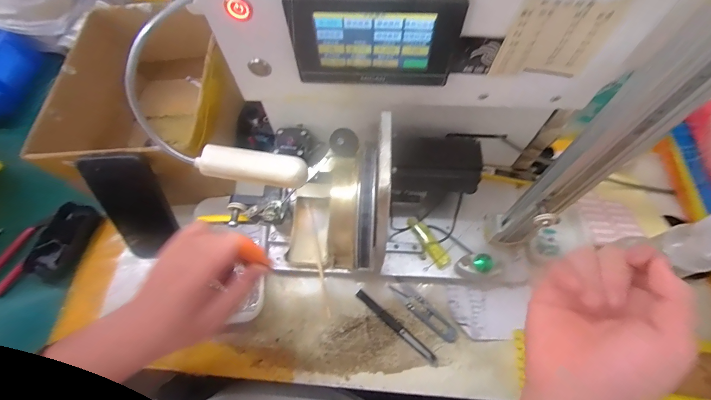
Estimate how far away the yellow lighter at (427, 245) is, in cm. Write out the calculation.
Edges: (410, 218), (447, 266)
Physical size parallel to the image plane ≈ 8.0 cm
Size in pixels = √((447 - 410)² + (266 - 218)²) = 61 px
Focal length ≈ 340 px
Depth = focal length · physical size / size in pixels = 340 · 8.0 / 61 = 44.6 cm
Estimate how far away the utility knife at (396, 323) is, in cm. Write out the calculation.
Edges: (357, 292), (437, 362)
Physical size parallel to the image plane ≈ 13.5 cm
Size in pixels = √((437 - 357)² + (362 - 292)²) = 106 px
Depth = focal length · physical size / size in pixels = 340 · 13.5 / 106 = 43.3 cm
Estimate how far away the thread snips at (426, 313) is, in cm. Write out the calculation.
Edges: (393, 283), (454, 342)
Physical size parallel to the image plane ≈ 10.9 cm
Size in pixels = √((454 - 393)² + (342 - 283)²) = 85 px
Depth = focal length · physical size / size in pixels = 340 · 10.9 / 85 = 43.6 cm
